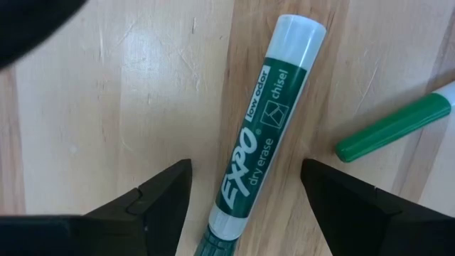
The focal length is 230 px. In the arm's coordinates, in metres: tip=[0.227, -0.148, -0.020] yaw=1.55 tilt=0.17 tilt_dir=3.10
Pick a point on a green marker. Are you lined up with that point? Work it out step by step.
Green marker: at (263, 128)
Spot straight below the gripper: (250, 170)
Offset right in the image ≈ 0.004 m
Offset up in the image ≈ 0.024 m
Image right, in the arm's axes = (cos(yaw), sin(yaw)) = (cos(1.55), sin(1.55)) = (0.021, 1.000)
Image up, in the arm's axes = (-sin(yaw), cos(yaw)) = (-1.000, 0.021)
Move = offset right × image right + offset up × image up = 0.004 × (0.021, 1.000) + 0.024 × (-1.000, 0.021) = (-0.024, 0.005) m
Goal = tip + move = (0.227, -0.148) + (-0.024, 0.005) = (0.203, -0.143) m
Distance to move = √((-0.024)² + 0.005²) = 0.025 m
Lined up (within 0.02 m)? 0.025 ≥ 0.02, so no
